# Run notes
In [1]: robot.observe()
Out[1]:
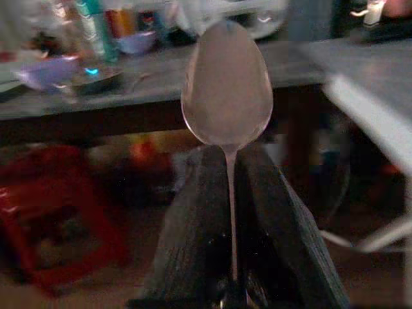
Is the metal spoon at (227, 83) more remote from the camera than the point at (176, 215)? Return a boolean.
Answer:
true
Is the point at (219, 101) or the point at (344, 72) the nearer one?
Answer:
the point at (219, 101)
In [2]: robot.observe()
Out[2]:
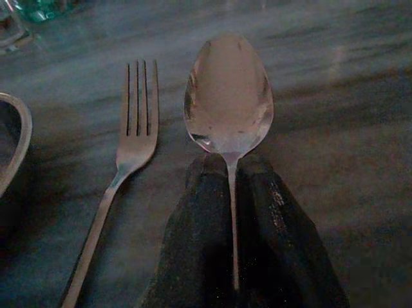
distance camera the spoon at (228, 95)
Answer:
12.4 cm
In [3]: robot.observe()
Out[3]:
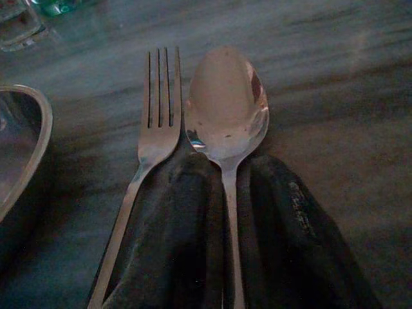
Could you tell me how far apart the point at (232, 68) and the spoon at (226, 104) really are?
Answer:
1.8 cm
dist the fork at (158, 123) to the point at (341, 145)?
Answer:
8.0 cm
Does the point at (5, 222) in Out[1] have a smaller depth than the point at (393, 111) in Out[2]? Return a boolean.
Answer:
false
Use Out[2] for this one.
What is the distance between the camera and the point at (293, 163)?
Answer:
9.8 cm
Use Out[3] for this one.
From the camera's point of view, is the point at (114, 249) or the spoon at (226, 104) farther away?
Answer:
the spoon at (226, 104)
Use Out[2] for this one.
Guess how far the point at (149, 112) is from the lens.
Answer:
13.2 cm
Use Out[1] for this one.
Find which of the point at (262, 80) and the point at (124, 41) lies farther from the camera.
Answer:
the point at (124, 41)
